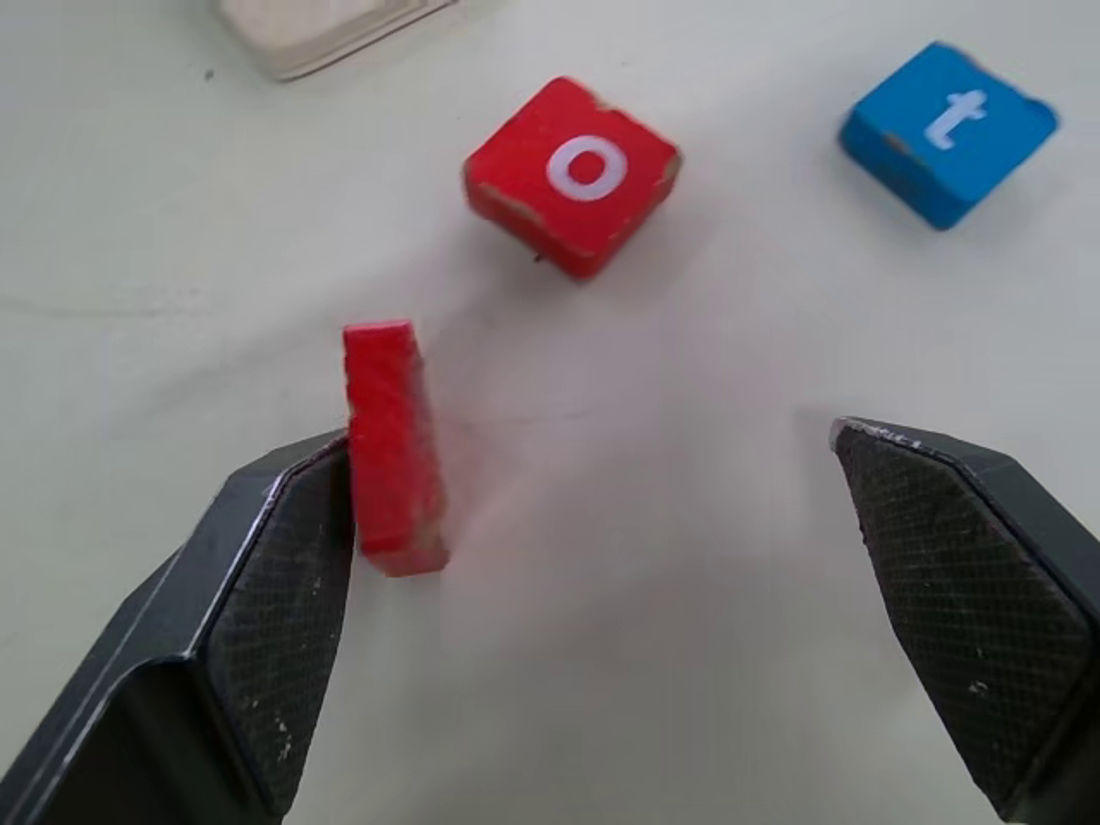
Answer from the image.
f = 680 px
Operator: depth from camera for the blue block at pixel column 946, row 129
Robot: 12.6 centimeters
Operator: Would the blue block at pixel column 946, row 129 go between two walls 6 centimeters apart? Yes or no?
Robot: Yes
